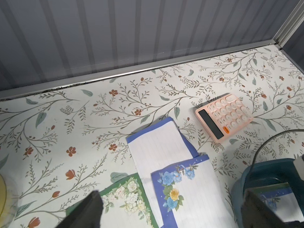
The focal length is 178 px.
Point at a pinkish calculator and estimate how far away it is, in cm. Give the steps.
Pixel: (223, 116)
Endpoints: (214, 100), (236, 133)
Size in pixels = sqrt((236 - 214)^2 + (133 - 100)^2) = 40 px
Actual size ≈ 9.0 cm
Distance from the camera = focal length * actual size / size in pixels = 178 * 9.0 / 40 = 40.0 cm
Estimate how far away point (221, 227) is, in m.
0.306
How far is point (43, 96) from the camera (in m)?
0.379
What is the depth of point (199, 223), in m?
0.300
